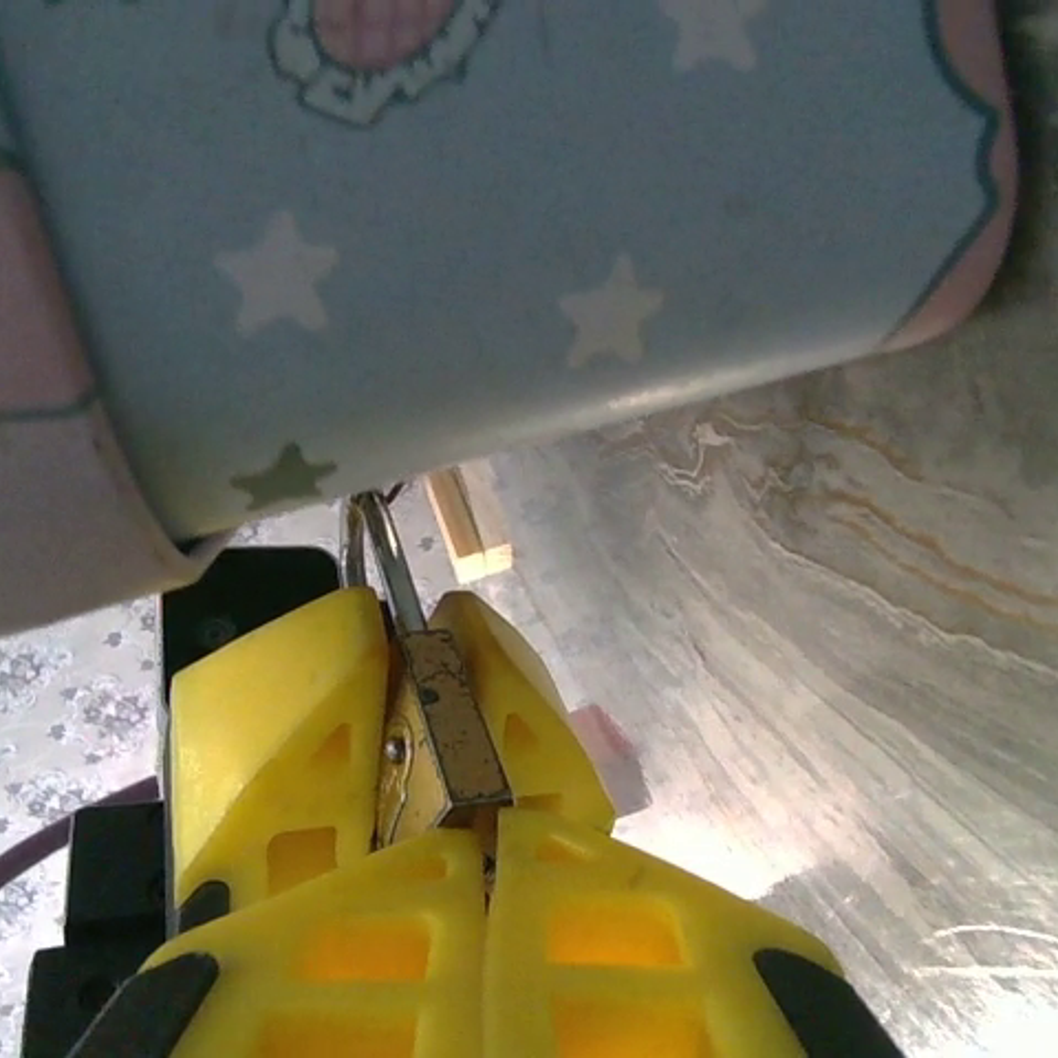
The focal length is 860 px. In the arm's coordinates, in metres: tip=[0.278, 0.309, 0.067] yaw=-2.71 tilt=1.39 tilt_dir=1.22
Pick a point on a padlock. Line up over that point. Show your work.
Padlock: at (455, 743)
Spot straight below the gripper: (897, 734)
Error right in the picture ~ -0.012 m
Error up in the picture ~ 0.005 m
Picture right, in the arm's axes = (cos(yaw), sin(yaw)) = (cos(-2.71), sin(-2.71)) = (-0.908, -0.418)
Picture up, in the arm's axes = (-sin(yaw), cos(yaw)) = (0.418, -0.908)
Move = error right * picture right + error up * picture up = -0.012 * (-0.908, -0.418) + 0.005 * (0.418, -0.908) = (0.013, 0.000) m
Target = tip + move = (0.278, 0.309) + (0.013, 0.000) = (0.291, 0.309) m
Length of the move = sqrt(0.013**2 + 0.000**2) = 0.013 m
Already lined up (within 0.02 m)? 0.013 < 0.02, so yes
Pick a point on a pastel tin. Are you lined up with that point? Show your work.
Pastel tin: at (494, 199)
Spot straight below the gripper: (897, 734)
Error right in the picture ~ -0.038 m
Error up in the picture ~ 0.057 m
Picture right, in the arm's axes = (cos(yaw), sin(yaw)) = (cos(-2.71), sin(-2.71)) = (-0.908, -0.418)
Picture up, in the arm's axes = (-sin(yaw), cos(yaw)) = (0.418, -0.908)
Move = error right * picture right + error up * picture up = -0.038 * (-0.908, -0.418) + 0.057 * (0.418, -0.908) = (0.058, -0.036) m
Target = tip + move = (0.278, 0.309) + (0.058, -0.036) = (0.336, 0.273) m
Length of the move = sqrt(0.058**2 + (-0.036)**2) = 0.068 m
Lined up (within 0.02 m)? 0.068 >= 0.02, so no
